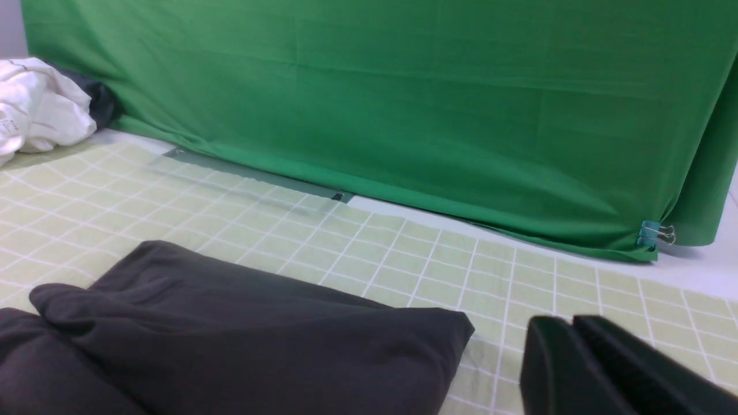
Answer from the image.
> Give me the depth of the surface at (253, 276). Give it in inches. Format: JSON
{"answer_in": 21.5}
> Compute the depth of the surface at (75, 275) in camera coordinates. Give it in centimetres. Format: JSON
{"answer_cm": 52.4}
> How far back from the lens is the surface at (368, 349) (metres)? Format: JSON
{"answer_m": 0.401}
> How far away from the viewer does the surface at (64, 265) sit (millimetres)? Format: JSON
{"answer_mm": 538}
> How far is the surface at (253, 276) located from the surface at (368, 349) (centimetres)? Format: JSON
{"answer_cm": 19.3}
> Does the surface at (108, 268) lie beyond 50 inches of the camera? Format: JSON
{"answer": false}
